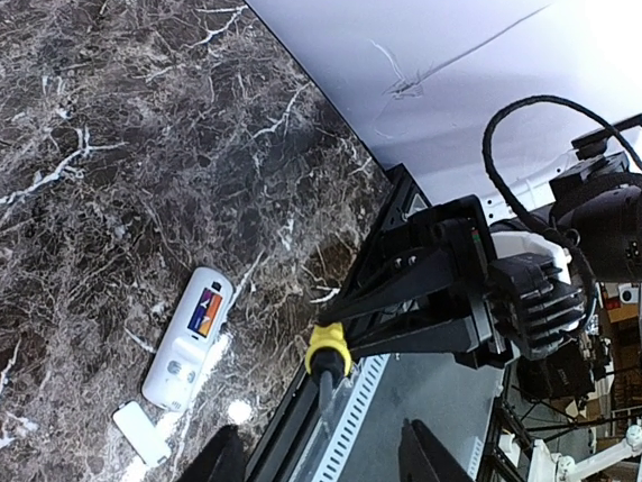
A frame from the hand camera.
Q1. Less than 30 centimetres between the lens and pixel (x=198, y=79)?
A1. No

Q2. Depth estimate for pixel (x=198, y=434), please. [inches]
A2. 12.7 inches

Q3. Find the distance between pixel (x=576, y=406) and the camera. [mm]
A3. 3176 millimetres

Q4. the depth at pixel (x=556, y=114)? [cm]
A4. 56.1 centimetres

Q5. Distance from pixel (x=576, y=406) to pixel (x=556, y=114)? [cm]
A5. 397.8 centimetres

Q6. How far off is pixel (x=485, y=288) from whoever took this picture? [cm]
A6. 19.3 centimetres

